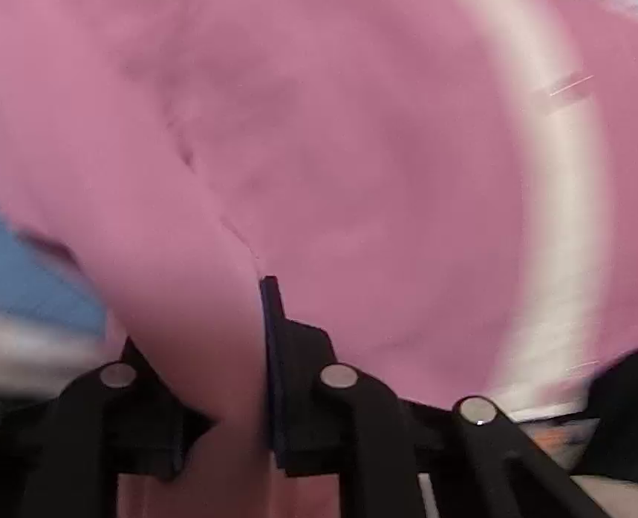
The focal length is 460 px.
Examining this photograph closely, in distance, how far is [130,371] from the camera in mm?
77

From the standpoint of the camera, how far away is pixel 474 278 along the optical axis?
143mm

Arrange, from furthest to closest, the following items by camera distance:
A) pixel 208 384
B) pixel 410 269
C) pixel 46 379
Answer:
pixel 410 269 → pixel 46 379 → pixel 208 384

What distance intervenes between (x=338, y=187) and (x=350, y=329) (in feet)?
0.138

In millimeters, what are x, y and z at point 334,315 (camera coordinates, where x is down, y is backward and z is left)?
(16, -128, -5)

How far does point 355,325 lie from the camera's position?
0.129m

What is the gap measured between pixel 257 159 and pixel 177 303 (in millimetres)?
62

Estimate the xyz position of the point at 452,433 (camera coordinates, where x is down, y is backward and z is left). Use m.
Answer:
(0.032, -0.077, -0.025)

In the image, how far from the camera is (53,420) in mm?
61

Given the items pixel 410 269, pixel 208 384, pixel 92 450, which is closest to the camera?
pixel 92 450

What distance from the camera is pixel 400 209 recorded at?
0.463 ft

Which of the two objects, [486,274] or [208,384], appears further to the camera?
[486,274]

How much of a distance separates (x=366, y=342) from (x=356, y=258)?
2.4 centimetres

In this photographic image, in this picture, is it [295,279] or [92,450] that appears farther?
[295,279]

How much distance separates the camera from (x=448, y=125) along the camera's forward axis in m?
0.151

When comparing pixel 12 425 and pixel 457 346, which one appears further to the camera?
pixel 457 346

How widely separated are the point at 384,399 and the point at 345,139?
0.087 metres

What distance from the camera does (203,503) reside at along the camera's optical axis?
0.085 m

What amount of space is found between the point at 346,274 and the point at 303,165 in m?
0.035

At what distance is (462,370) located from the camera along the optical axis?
0.138 meters

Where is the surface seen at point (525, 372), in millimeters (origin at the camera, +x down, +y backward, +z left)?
(41, -144, -72)

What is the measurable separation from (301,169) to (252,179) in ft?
0.049

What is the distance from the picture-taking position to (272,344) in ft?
0.300
